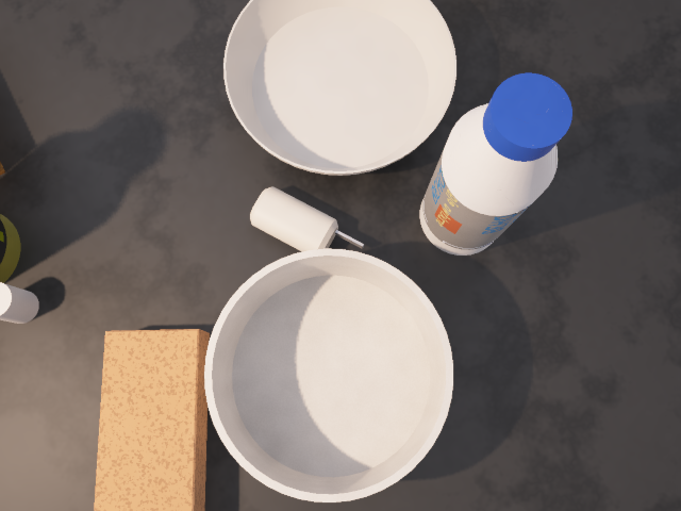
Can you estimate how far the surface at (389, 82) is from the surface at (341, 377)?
17.8 centimetres.

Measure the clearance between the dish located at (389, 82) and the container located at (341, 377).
4.6 centimetres.

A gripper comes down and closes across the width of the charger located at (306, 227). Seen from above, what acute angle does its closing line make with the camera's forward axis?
29°.

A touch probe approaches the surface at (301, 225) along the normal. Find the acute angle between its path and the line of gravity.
2°.

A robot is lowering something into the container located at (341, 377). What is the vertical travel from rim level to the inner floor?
4.7 centimetres.

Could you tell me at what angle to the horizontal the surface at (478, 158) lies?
68°.

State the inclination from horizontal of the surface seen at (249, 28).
67°.

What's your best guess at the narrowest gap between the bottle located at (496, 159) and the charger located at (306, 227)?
3.7 centimetres.

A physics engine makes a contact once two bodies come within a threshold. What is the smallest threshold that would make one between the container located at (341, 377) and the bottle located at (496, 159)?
3.6 centimetres.

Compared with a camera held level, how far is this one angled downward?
77°.

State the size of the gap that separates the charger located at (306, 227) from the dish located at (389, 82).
1.6 centimetres.

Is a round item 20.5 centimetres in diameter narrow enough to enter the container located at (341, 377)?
No.

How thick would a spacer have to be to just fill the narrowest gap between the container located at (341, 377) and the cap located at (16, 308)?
11.3 centimetres.

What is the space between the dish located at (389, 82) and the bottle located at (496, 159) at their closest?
1.7 centimetres.

